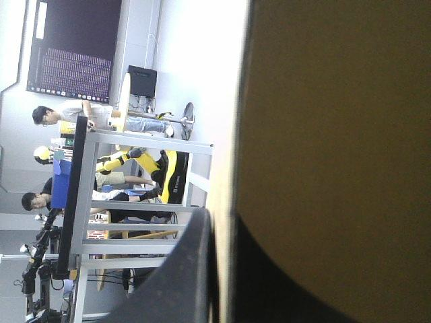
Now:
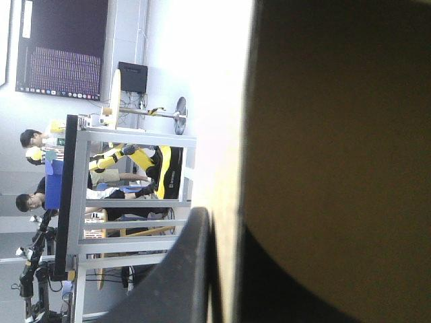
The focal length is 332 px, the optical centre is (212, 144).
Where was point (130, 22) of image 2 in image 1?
[142, 27]
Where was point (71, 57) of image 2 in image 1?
[82, 59]
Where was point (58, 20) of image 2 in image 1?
[72, 23]
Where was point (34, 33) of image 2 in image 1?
[47, 35]
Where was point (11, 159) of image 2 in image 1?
[19, 157]
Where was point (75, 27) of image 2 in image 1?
[87, 30]
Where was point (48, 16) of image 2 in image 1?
[62, 18]
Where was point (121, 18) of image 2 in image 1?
[133, 23]
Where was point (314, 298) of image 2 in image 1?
on the gripper
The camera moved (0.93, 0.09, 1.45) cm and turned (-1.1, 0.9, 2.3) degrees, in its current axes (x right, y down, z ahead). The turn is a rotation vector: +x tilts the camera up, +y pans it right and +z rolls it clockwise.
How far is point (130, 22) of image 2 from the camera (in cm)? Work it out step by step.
In image 1: (142, 27)
Lens distortion: small
Without the rotation = (142, 27) rotated by (1.1, -0.9, -2.3) degrees = (131, 22)
Parallax in x = 131 − 130 = 1 px, too small to triangulate
Estimated depth ≈ 477.7 cm
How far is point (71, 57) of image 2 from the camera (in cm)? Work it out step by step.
In image 1: (82, 59)
Lens distortion: small
Without the rotation = (82, 59) rotated by (1.1, -0.9, -2.3) degrees = (72, 57)
Parallax in x = 72 − 71 = 1 px, too small to triangulate
Estimated depth ≈ 453.9 cm
